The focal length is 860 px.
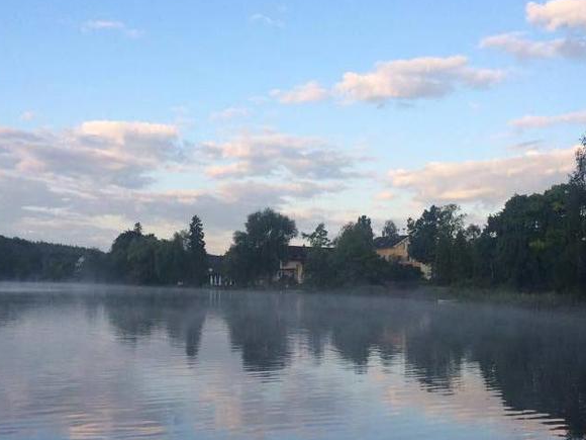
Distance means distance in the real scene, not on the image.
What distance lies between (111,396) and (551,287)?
205ft

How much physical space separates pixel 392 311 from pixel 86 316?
2649cm

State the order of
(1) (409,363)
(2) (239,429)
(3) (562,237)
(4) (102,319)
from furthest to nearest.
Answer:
(3) (562,237) → (4) (102,319) → (1) (409,363) → (2) (239,429)

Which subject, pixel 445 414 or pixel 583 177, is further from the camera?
pixel 583 177

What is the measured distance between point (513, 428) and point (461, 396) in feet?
12.3

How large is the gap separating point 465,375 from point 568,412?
221 inches

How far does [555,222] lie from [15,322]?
2119 inches

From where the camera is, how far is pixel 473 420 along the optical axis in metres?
14.9

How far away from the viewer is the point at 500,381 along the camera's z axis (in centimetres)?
2052

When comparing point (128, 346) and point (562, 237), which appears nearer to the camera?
point (128, 346)

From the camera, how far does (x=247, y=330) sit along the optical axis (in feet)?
124

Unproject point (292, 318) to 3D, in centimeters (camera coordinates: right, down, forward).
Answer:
(-3, 572, 5007)

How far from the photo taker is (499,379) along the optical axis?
2094 cm

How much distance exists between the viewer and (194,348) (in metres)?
27.6

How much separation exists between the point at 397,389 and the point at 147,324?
76.2 ft

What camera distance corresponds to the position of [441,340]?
34059 millimetres

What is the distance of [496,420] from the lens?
48.8 ft

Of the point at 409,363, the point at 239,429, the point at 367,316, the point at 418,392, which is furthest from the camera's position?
the point at 367,316

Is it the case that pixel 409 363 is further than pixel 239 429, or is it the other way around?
pixel 409 363

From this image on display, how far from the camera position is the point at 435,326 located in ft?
146

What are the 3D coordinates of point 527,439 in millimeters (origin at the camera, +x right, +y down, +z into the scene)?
(3595, 3361, 13180)

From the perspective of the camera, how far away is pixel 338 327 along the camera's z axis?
1657 inches

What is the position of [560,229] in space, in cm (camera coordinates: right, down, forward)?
(2272, 80, 7380)
